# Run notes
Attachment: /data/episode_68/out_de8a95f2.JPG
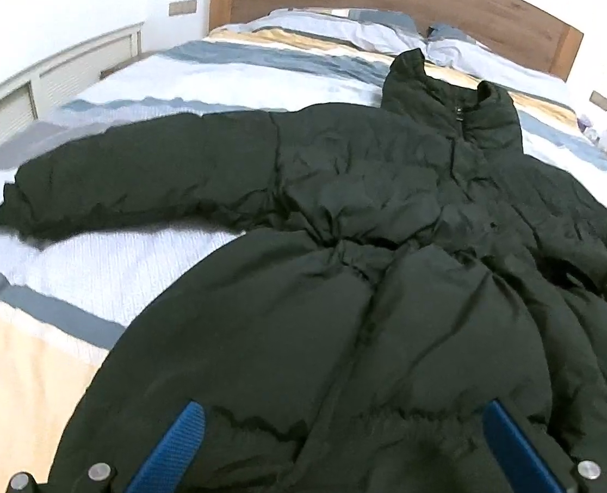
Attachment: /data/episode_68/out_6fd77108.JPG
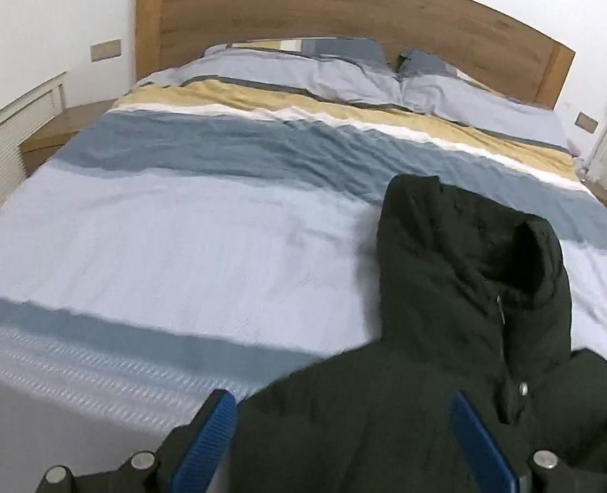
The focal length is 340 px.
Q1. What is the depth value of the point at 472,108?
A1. approximately 952 mm

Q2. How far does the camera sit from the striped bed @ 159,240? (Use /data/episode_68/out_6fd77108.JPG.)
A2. approximately 422 mm

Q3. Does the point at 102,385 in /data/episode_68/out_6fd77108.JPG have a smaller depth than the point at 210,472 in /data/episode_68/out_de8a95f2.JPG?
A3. no

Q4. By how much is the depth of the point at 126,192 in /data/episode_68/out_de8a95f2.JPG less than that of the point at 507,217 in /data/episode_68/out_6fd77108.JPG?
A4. 114 mm

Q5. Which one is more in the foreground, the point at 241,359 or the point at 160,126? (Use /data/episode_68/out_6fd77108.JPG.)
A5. the point at 241,359

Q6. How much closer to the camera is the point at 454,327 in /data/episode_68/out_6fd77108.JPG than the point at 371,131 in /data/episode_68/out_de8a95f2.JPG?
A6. 106 mm

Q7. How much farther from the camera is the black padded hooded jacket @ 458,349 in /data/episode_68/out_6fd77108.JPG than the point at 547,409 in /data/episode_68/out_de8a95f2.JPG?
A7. 175 mm

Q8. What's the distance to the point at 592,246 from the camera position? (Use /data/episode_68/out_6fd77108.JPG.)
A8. approximately 556 mm

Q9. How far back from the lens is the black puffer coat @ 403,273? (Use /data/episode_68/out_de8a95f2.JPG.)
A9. approximately 187 mm

